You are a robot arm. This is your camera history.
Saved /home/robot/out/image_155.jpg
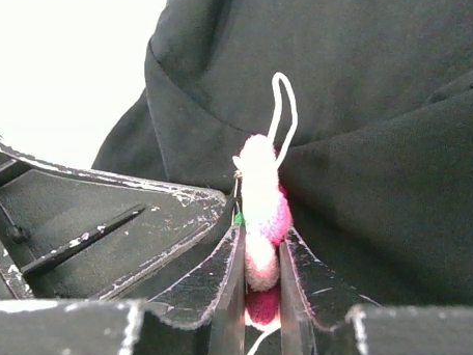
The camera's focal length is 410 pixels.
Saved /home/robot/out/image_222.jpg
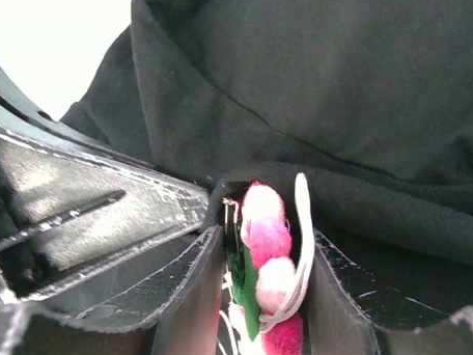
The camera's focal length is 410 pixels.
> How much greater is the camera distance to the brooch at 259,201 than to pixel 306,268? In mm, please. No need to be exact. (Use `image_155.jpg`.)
34
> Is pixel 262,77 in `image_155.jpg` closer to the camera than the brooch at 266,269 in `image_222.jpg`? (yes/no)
No.
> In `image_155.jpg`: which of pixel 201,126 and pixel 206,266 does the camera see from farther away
pixel 201,126
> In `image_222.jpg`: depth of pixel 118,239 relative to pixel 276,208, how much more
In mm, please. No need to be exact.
23
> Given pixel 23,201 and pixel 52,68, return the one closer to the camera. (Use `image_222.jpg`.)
pixel 23,201
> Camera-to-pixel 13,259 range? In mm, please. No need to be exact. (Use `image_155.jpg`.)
130
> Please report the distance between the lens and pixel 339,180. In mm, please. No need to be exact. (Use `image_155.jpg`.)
158
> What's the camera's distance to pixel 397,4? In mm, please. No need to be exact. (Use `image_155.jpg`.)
158
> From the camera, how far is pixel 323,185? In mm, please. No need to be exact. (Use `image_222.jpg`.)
138
